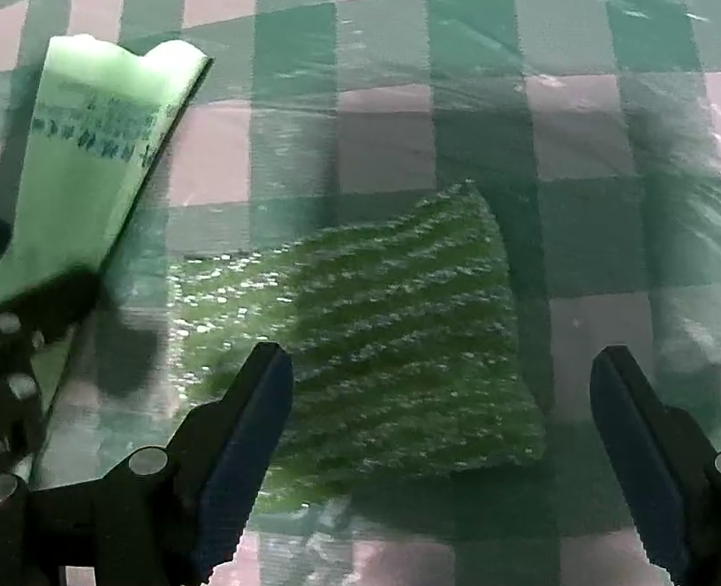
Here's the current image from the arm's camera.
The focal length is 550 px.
<question>What's the distance to the green-and-white checked cloth at (640, 0) from the camera position (centimeters)? No need to be exact. Tell me briefly.</question>
<answer>The green-and-white checked cloth at (640, 0) is at a depth of 14 cm.</answer>
<question>What's the distance to the surface at (431, 84) from the camera position (centimeters)? No need to be exact. Tell me briefly.</question>
<answer>The surface at (431, 84) is at a depth of 16 cm.</answer>
<question>What's the distance to the glittery green sponge at (374, 346) from the camera position (centimeters)? No need to be exact. Tell me briefly.</question>
<answer>The glittery green sponge at (374, 346) is at a depth of 16 cm.</answer>
